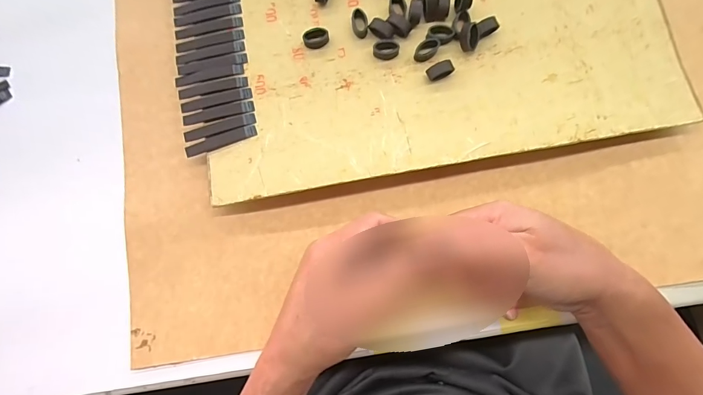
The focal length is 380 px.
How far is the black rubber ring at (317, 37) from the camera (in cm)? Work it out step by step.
Edges: (301, 38), (329, 38)
Actual span ≈ 2.3 cm
Span in pixels = 329 - 301 = 28 px
Distance from the camera = focal length * actual span / span in pixels = 380 * 2.3 / 28 = 31.2 cm
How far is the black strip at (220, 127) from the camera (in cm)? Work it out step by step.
Edges: (184, 137), (254, 116)
Actual span ≈ 6.1 cm
Span in pixels = sqrt((254 - 184)^2 + (137 - 116)^2) = 73 px
Distance from the camera = focal length * actual span / span in pixels = 380 * 6.1 / 73 = 31.8 cm
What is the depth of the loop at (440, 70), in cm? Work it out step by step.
Edges: (427, 77), (452, 63)
Actual span ≈ 2.4 cm
Span in pixels = sqrt((452 - 427)^2 + (77 - 63)^2) = 29 px
Distance from the camera = focal length * actual span / span in pixels = 380 * 2.4 / 29 = 31.4 cm
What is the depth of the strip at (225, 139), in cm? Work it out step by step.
Edges: (185, 152), (256, 129)
Actual span ≈ 6.1 cm
Span in pixels = sqrt((256 - 185)^2 + (152 - 129)^2) = 75 px
Distance from the camera = focal length * actual span / span in pixels = 380 * 6.1 / 75 = 30.9 cm
